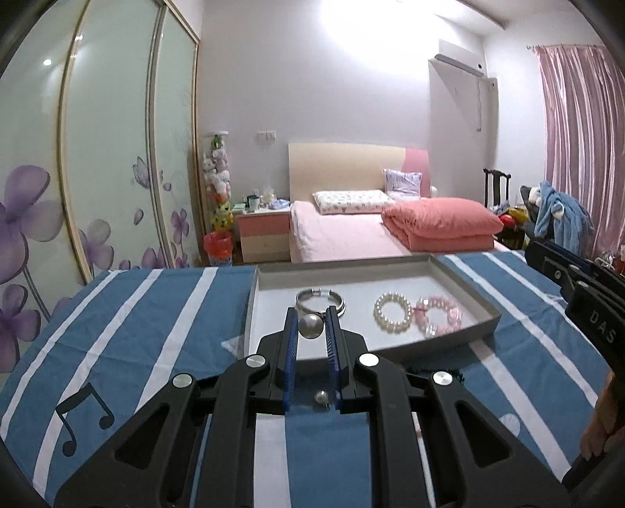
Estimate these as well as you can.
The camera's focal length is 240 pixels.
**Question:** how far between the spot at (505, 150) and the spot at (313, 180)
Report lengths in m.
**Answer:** 2.49 metres

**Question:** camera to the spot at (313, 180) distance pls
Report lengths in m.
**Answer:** 2.18 metres

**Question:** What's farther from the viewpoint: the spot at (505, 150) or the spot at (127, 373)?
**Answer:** the spot at (505, 150)

